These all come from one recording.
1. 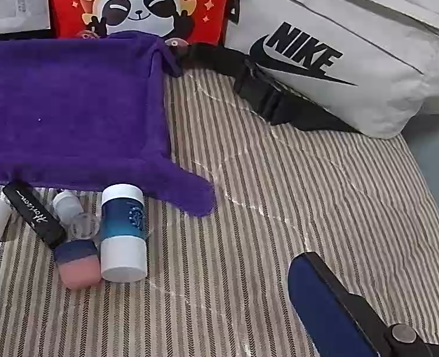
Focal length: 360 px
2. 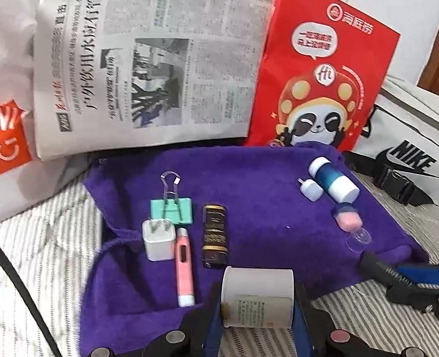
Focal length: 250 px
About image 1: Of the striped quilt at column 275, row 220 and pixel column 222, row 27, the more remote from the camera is pixel column 222, row 27.
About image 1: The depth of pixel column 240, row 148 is 0.393 metres.
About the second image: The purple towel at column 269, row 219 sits 0.280 metres from the camera.
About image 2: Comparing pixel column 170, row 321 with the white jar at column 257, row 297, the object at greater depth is pixel column 170, row 321.
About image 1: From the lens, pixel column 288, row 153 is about 0.399 metres away.
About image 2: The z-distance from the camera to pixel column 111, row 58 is 0.231 metres.
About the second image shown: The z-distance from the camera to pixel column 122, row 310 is 0.150 metres.
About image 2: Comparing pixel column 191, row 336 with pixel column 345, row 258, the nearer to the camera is pixel column 191, row 336.
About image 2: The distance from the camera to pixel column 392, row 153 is 0.391 metres.
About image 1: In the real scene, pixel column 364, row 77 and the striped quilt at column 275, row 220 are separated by 0.193 metres, point to point.
